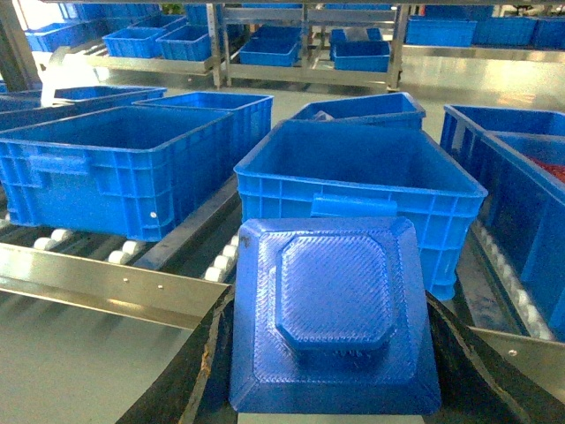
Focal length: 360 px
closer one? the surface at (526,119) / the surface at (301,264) surface at (301,264)
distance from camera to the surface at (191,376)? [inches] 2.4
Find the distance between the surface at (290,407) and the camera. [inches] 2.7
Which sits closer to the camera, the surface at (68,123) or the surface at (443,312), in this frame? surface at (443,312)
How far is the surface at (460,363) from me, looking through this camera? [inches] 2.5
